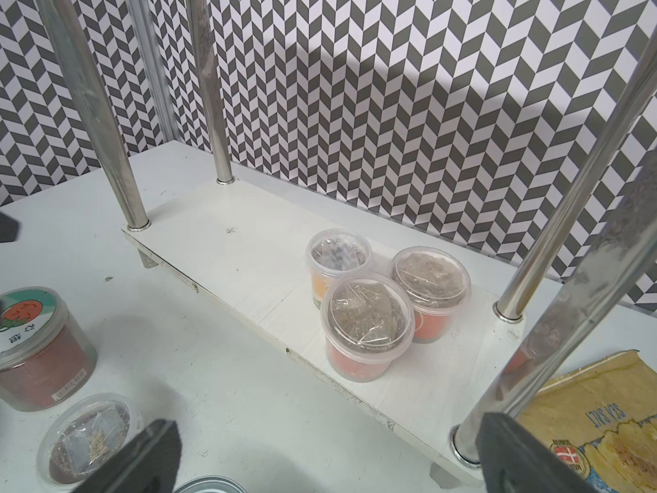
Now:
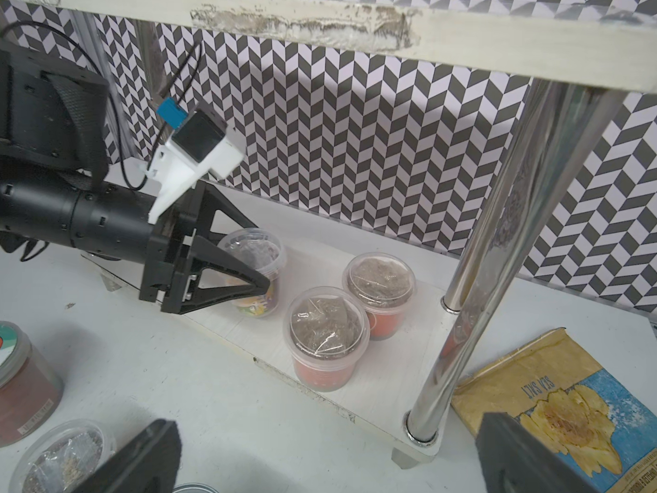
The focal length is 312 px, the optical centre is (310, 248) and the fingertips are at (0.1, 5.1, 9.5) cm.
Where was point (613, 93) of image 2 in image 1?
out of view
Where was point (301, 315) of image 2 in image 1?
[340, 301]
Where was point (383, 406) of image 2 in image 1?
[426, 416]
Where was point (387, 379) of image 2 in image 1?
[431, 386]
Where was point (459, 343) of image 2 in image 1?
[533, 356]
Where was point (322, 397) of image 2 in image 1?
[358, 398]
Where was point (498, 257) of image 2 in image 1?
[615, 253]
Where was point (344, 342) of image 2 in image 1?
[389, 334]
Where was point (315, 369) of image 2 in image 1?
[354, 360]
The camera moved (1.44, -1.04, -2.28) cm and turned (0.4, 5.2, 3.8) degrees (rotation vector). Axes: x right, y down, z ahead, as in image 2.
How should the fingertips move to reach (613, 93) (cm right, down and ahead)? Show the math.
In image 1: out of view, so can't triangulate
Estimated depth: about 10.2 cm
Right of the camera: about 9.9 cm
Down from the camera: about -4.8 cm
Offset = (right, down, depth) - fingertips = (9.9, -4.8, 10.2) - (0.1, 5.1, 9.5) = (9.8, -9.9, 0.7) cm
Between the fingers? no
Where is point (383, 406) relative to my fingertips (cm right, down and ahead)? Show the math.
In image 1: (426, 416)
Lens distortion: small
With the camera's turn undone = (426, 416) rotated by (-0.4, -5.2, -3.8) degrees = (406, 407)
Shift in x = 406 - 383 = 23 px
Pixels from centre = 406 - 310 = 96 px
Depth = (focal length * move right - pixels from centre * move ahead) / shift = (312 * 1.44 - 96 * (-2.28)) / 23 = (449.28 - (-218.88)) / 23 = 668.16 / 23 = 29.1 cm
Right of the camera: about 6.7 cm
Down from the camera: about 13.6 cm
Offset = (right, down, depth) - fingertips = (6.7, 13.6, 29.1) - (0.1, 5.1, 9.5) = (6.6, 8.5, 19.6) cm
Between the fingers? no
